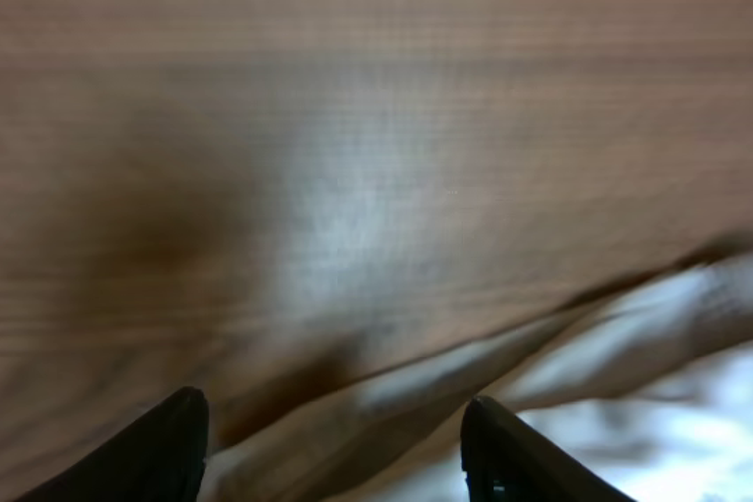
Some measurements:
- If the gripper were to line up with the cloth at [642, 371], would it shift left or right?
- From the hand's current position, the cloth is to the right.
- Is the cloth beyond where the jaws end up after a 10 centimetres advance along their pointing direction?
- no
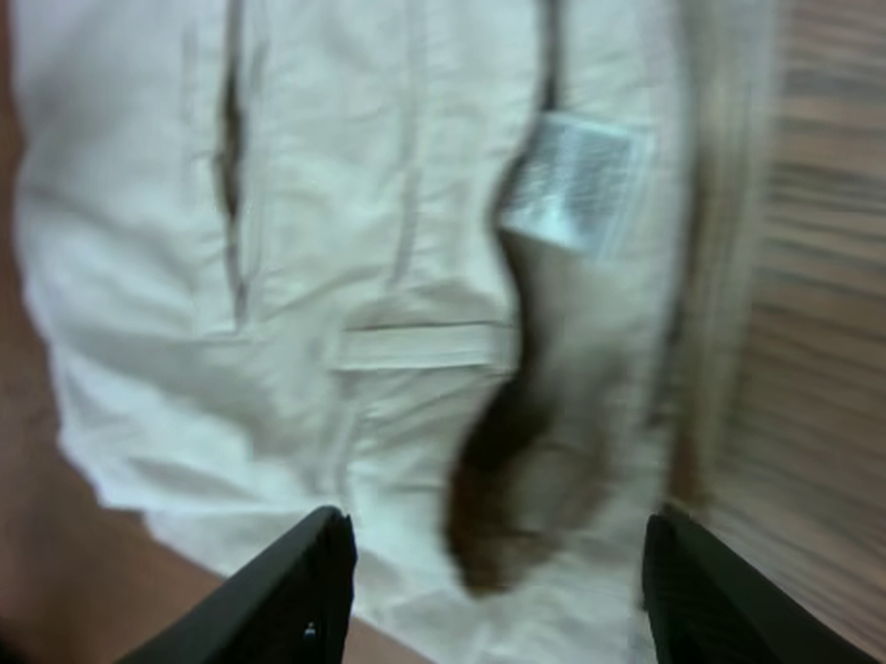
- If the gripper were to line up with the beige cloth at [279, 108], would it shift left or right?
- From the hand's current position, the beige cloth is to the left.
- Is the beige cloth beyond where the jaws end up after a 20 centimetres advance along their pointing direction?
- no
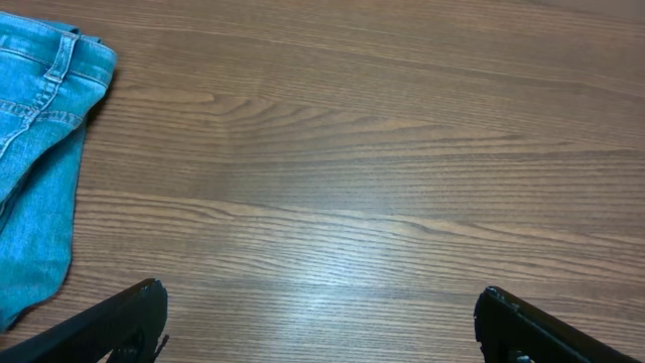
- If the gripper were to line up with the waistband, would it shift left or right?
- From the hand's current position, the waistband is to the left.
- Is the waistband beyond where the jaws end up after a 17 centimetres advance along their pointing direction?
- yes
